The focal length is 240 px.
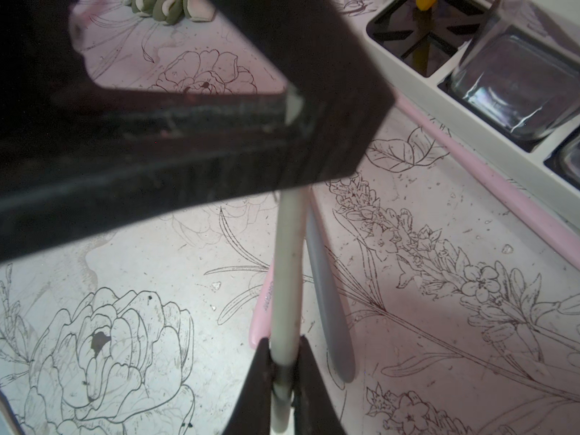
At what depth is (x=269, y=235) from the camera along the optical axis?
7.10 inches

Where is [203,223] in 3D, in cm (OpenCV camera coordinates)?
(-6.8, 0.4, 18.9)

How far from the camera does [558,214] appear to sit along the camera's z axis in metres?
0.161

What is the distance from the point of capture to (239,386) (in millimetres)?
158

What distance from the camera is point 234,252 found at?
0.591 ft

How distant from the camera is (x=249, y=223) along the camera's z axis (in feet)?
0.605

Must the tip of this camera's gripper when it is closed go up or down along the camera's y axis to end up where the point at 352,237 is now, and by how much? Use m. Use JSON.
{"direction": "up", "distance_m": 0.036}

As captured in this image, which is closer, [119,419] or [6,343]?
[119,419]

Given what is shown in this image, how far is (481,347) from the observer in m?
0.148

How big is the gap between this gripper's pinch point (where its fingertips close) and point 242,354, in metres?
0.081

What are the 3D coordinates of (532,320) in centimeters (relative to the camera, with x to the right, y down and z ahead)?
(14.1, 5.6, 14.9)

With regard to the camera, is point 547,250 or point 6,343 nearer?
point 547,250

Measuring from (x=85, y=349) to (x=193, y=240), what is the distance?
4.20 inches

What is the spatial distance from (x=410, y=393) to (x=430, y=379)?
0.046 ft

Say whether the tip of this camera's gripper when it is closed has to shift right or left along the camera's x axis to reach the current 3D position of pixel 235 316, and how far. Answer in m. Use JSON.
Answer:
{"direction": "left", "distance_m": 0.035}

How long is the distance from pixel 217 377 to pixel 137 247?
110 mm

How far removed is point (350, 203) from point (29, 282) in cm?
26.6

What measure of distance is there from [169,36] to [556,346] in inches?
14.94

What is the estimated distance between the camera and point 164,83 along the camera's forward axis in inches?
9.07

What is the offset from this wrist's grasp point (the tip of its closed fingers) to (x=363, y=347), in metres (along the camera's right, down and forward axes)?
(0.048, 0.026, 0.059)

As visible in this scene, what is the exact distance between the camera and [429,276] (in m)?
0.161

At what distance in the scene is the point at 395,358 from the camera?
0.498 feet

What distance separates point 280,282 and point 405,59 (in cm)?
19.7

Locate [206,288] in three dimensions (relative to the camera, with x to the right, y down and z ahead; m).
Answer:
(-0.061, 0.048, 0.176)
